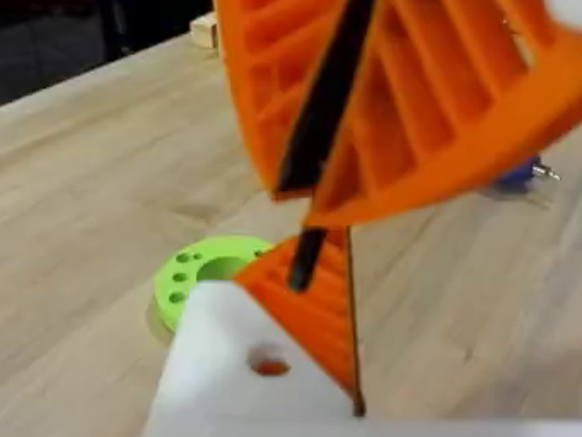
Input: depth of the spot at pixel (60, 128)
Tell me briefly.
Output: Close to 61.0 cm.
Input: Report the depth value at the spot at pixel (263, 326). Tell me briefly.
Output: 14.0 cm, roughly.
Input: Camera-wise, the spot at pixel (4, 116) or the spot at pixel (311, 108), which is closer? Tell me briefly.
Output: The spot at pixel (311, 108).
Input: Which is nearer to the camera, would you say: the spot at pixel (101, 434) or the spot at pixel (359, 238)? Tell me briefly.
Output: the spot at pixel (101, 434)
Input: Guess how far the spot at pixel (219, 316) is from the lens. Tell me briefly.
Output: Depth: 13.1 cm.
